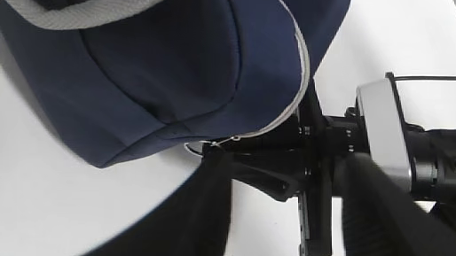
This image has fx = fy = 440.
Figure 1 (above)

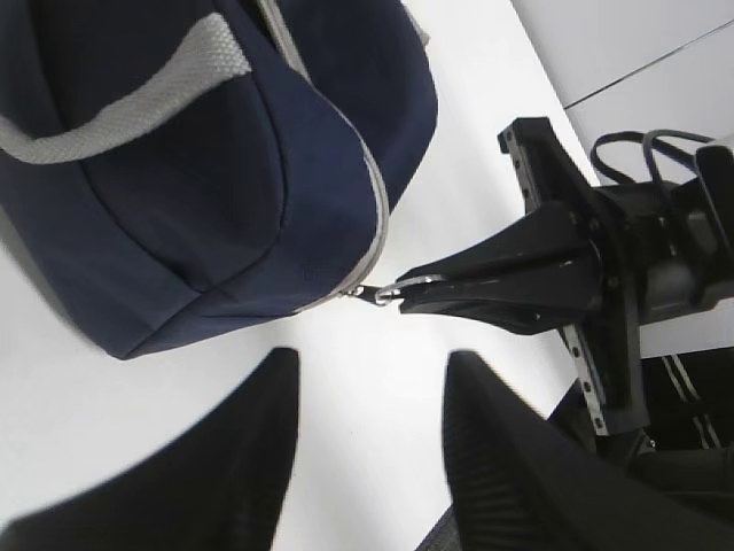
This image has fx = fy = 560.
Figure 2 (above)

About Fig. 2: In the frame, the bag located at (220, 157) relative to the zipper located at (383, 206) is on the left.
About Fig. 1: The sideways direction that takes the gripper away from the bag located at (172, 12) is right.
